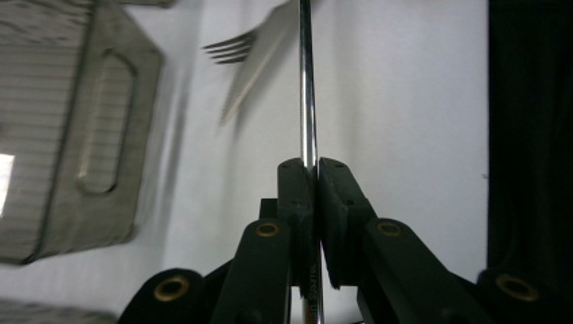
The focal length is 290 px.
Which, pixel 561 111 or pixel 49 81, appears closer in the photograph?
pixel 561 111

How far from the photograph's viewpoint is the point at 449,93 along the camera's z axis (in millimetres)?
205

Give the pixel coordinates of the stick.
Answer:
(307, 87)

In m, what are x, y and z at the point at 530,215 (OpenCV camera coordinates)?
(0.156, 0.034, 0.186)

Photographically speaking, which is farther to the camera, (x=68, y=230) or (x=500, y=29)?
(x=500, y=29)

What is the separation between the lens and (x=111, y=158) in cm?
17.8

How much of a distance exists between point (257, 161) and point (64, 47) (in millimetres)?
190

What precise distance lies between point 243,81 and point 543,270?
22.7 centimetres

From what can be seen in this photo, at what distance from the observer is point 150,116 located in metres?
0.217

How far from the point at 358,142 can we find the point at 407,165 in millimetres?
36

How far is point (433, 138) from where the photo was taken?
201 millimetres

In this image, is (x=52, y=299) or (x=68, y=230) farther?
(x=52, y=299)

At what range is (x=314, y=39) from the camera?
0.221 meters

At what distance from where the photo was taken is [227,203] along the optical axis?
207 millimetres

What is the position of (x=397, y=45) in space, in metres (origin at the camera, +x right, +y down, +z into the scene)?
(0.082, -0.086, 0.215)

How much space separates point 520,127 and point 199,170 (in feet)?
0.736

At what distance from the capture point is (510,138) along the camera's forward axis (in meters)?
0.196

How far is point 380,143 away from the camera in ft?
0.668
